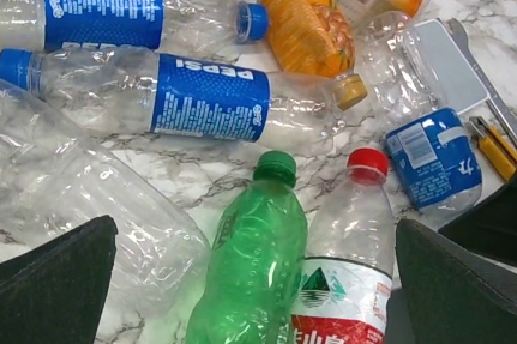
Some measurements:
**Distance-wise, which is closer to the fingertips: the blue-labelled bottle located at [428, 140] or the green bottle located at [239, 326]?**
The green bottle.

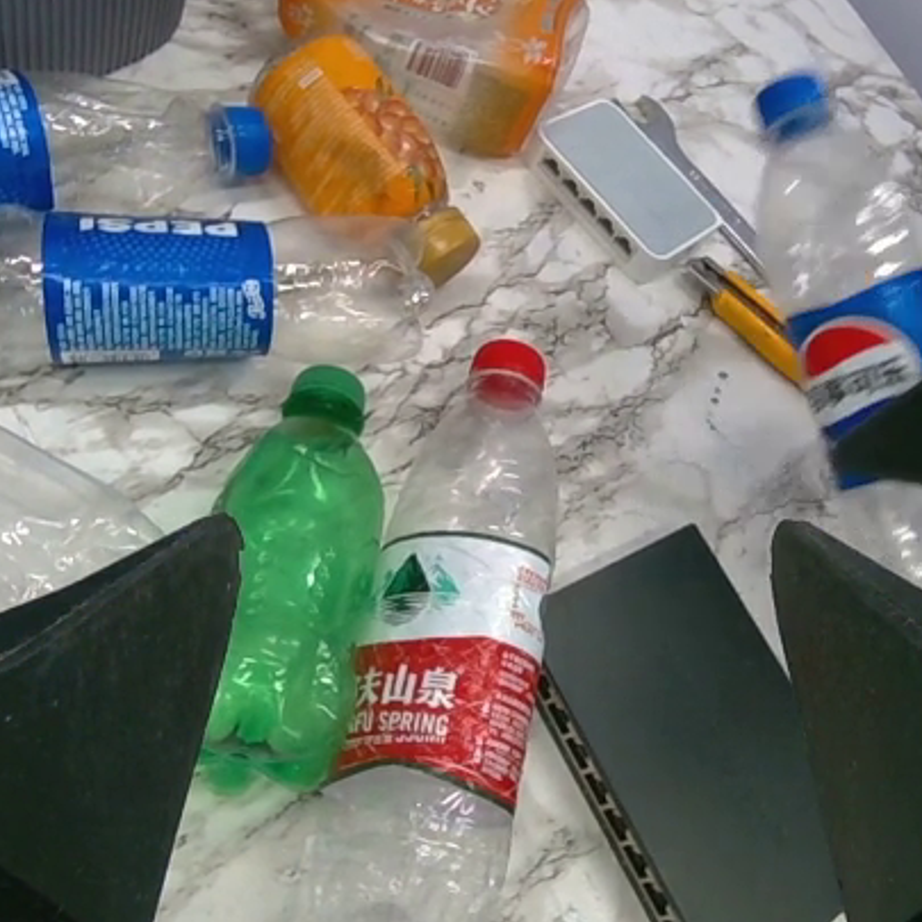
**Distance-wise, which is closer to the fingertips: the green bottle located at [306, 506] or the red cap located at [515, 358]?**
The green bottle.

